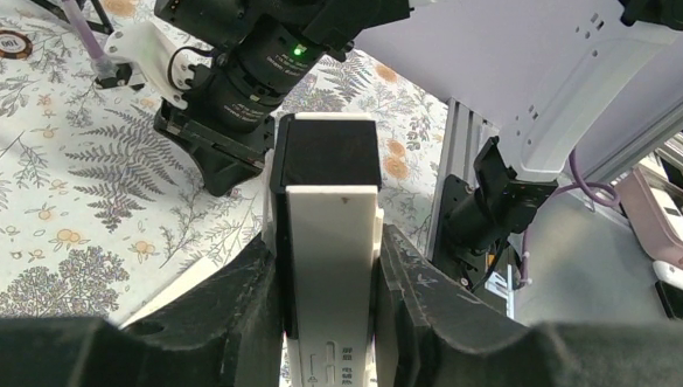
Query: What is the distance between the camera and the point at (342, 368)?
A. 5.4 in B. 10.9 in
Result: A. 5.4 in
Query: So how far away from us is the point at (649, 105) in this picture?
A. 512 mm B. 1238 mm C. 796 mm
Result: C. 796 mm
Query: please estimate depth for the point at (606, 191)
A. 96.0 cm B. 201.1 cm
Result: A. 96.0 cm
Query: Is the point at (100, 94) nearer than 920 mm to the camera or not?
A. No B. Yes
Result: B. Yes
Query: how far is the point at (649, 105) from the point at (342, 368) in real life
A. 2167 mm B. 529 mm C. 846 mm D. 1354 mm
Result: C. 846 mm
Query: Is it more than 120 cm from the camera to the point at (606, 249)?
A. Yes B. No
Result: B. No
